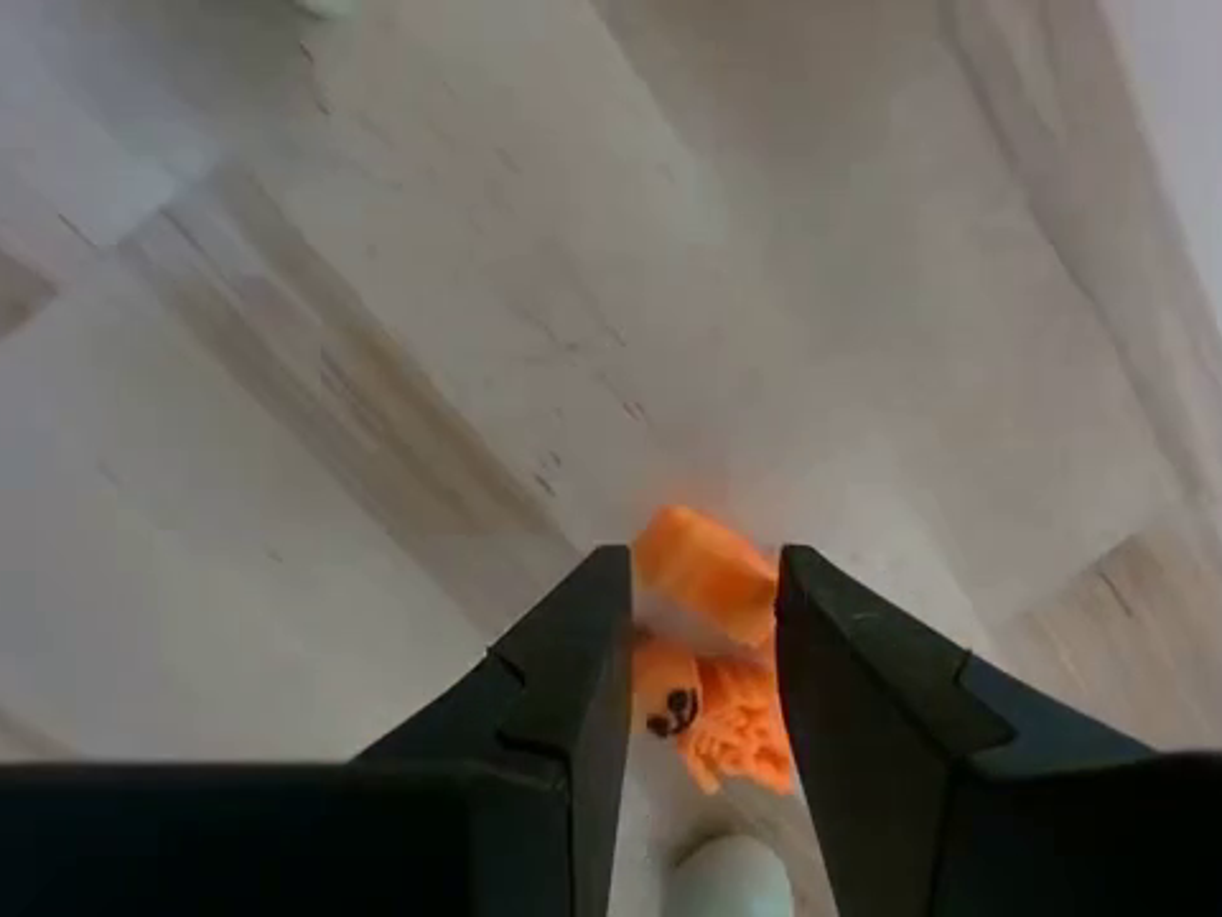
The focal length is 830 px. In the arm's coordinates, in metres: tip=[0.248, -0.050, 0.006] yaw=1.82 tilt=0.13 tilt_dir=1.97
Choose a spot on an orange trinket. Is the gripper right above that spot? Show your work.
Orange trinket: at (698, 599)
Spot straight below the gripper: (711, 569)
Gap right in the picture ≈ -0.002 m
Gap up in the picture ≈ -0.005 m
Picture right, in the arm's axes = (cos(yaw), sin(yaw)) = (cos(1.82), sin(1.82)) = (-0.247, 0.969)
Picture up, in the arm's axes = (-sin(yaw), cos(yaw)) = (-0.969, -0.247)
Move = gap right · picture right + gap up · picture up = -0.002 · (-0.247, 0.969) + (-0.005) · (-0.969, -0.247) = (0.005, -0.001) m
Goal = tip + move = (0.248, -0.050) + (0.005, -0.001) = (0.253, -0.051) m
Distance to move = √(0.005² + (-0.001)²) = 0.005 m
Lined up (within 0.02 m)? 0.005 < 0.02, so yes
